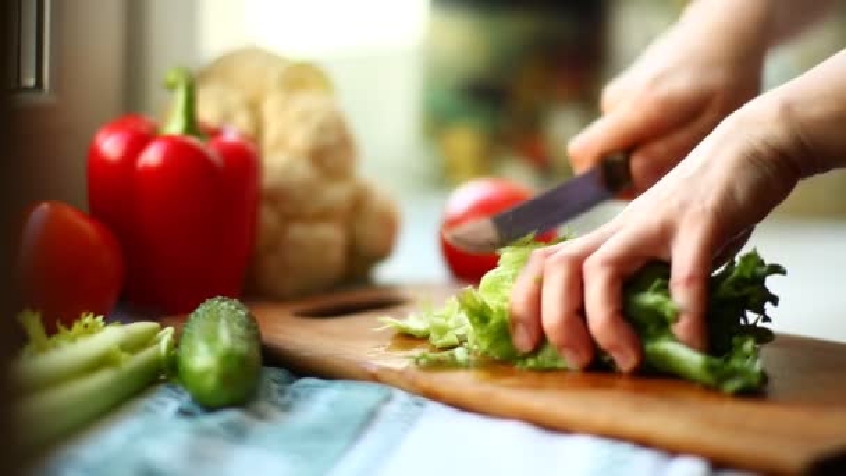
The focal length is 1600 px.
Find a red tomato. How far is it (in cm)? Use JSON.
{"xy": [68, 263], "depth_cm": 82.5}
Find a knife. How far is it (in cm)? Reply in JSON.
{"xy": [544, 208], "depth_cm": 86.5}
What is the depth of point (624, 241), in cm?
69.8
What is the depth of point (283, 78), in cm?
103.9
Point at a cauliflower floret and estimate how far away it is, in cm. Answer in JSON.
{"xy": [298, 176], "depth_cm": 100.0}
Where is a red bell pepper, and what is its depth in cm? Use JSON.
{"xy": [177, 202], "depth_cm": 90.4}
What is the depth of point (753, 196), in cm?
70.4
